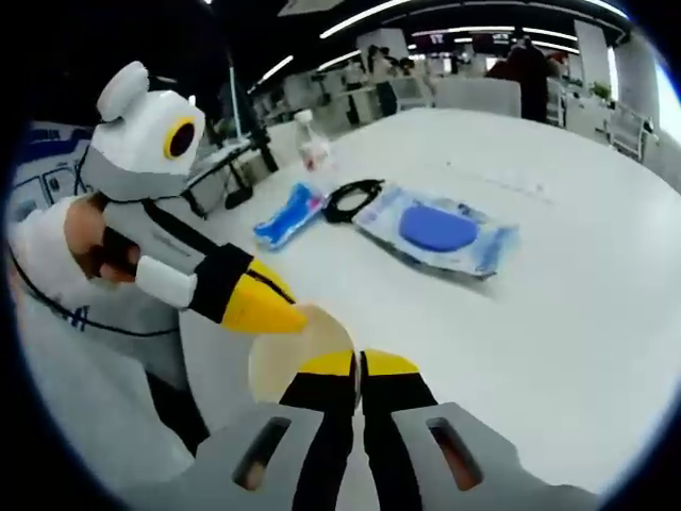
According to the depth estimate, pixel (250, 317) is 10.5 cm from the camera.
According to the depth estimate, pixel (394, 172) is 44.6 cm from the camera.
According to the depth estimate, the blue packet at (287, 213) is 39.8 cm from the camera.
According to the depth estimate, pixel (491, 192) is 31.4 cm from the camera.
